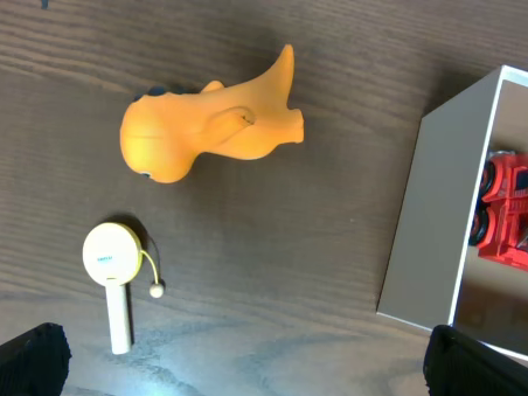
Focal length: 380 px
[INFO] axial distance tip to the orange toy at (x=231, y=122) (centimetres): 18.9
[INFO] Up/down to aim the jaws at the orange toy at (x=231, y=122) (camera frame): up
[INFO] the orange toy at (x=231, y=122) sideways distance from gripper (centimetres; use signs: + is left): 0.6
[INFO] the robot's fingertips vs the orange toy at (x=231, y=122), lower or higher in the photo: lower
